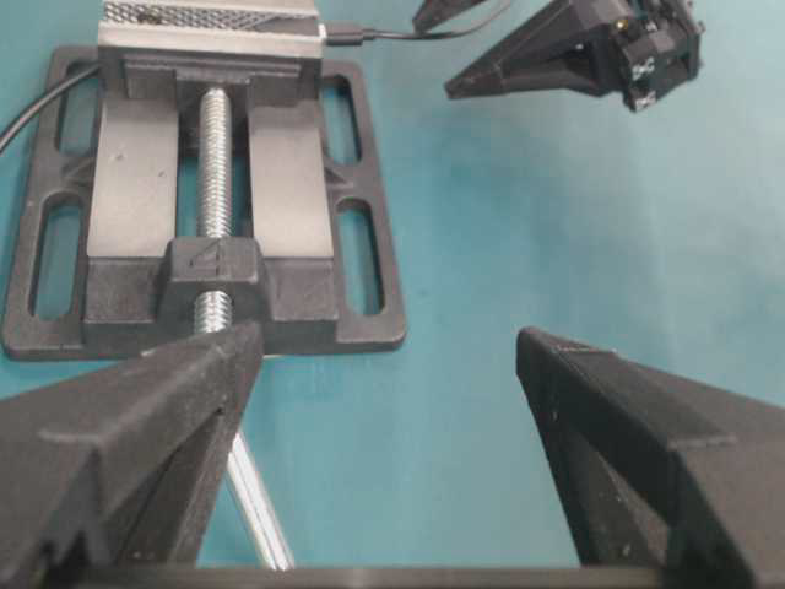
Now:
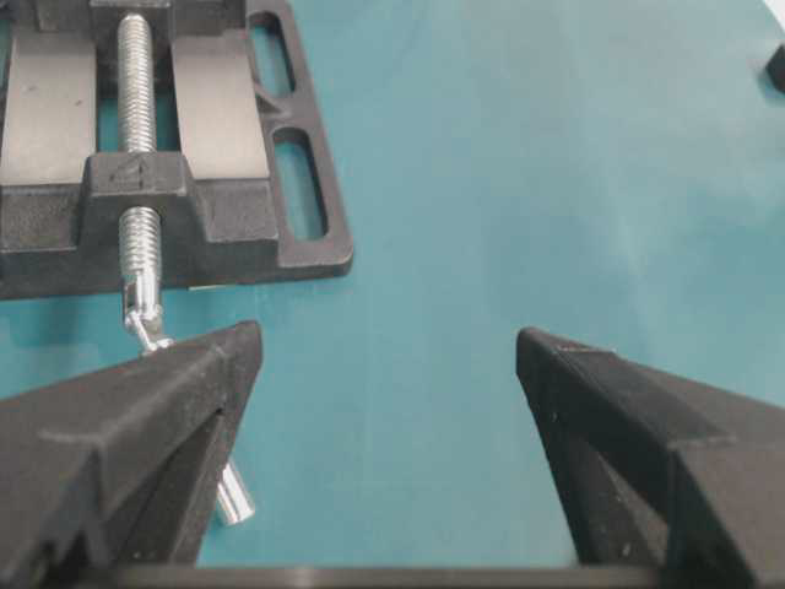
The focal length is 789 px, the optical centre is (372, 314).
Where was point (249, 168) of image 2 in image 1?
[315, 247]
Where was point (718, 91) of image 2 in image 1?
[774, 170]
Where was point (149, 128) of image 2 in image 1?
[225, 209]
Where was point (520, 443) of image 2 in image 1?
[552, 530]
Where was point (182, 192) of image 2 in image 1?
[253, 279]
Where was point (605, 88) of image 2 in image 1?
[661, 164]
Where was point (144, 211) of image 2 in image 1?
[218, 295]
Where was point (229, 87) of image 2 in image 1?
[300, 162]
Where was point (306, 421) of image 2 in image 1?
[352, 496]
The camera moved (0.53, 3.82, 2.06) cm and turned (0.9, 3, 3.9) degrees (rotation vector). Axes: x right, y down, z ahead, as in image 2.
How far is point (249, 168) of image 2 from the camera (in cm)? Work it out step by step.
Same point in image 1: (315, 247)
Lens distortion: small
Without the rotation = (315, 247) rotated by (-0.9, -3, -3.9) degrees = (269, 265)
Parallax in y = 265 − 168 = 97 px
Pixels from centre = 265 − 314 = -49 px
Depth = (focal length × move down − pixels from centre × move ahead) ÷ parallax = (789 × 3.82 − (-49) × 2.06) ÷ 97 = (3013.98 − (-100.94)) ÷ 97 = 3114.92 ÷ 97 = 32.1 cm
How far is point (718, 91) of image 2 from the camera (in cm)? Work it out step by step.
Same point in image 1: (774, 170)
Lens distortion: small
Without the rotation = (774, 170) rotated by (-0.9, -3, -3.9) degrees = (712, 161)
Parallax in y = 161 − 91 = 70 px
Pixels from centre = 161 − 314 = -153 px
Depth = (focal length × move down − pixels from centre × move ahead) ÷ parallax = (789 × 3.82 − (-153) × 2.06) ÷ 70 = (3013.98 − (-315.18)) ÷ 70 = 3329.16 ÷ 70 = 47.6 cm
